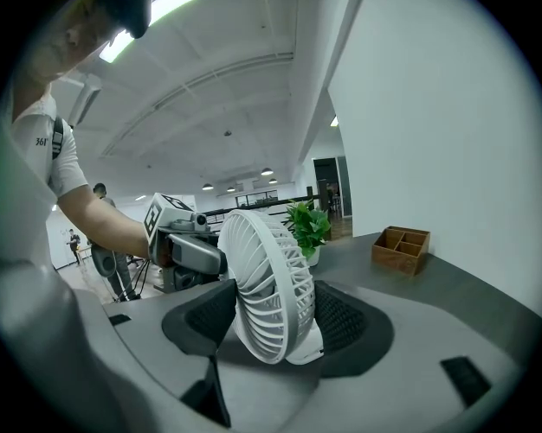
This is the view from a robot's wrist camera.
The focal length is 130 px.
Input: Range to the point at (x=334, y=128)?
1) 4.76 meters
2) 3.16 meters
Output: 2) 3.16 meters
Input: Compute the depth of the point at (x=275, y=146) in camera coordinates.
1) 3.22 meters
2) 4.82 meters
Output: 2) 4.82 meters
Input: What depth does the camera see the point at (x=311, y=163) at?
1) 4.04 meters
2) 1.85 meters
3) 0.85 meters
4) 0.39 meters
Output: 1) 4.04 meters
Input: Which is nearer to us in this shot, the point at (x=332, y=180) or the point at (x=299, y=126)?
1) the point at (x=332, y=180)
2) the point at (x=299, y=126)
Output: 2) the point at (x=299, y=126)
